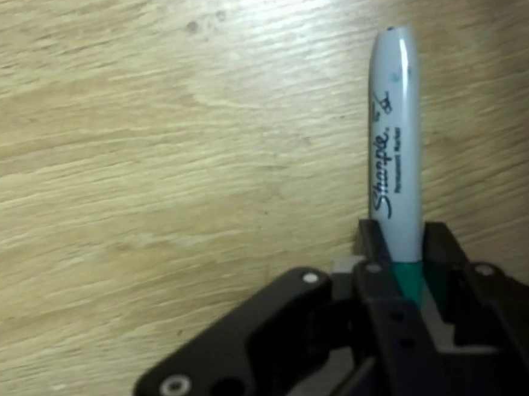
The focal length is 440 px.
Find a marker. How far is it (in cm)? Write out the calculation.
Position in the image: (395, 72)
Endpoints: (369, 166), (420, 165)
Size in the image = sqrt((420 - 369)^2 + (166 - 165)^2) = 51 px
True size ≈ 1.9 cm
Distance = focal length * true size / size in the image = 440 * 1.9 / 51 = 16.4 cm
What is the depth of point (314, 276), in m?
0.125
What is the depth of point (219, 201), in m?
0.183
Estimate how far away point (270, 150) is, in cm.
18.0
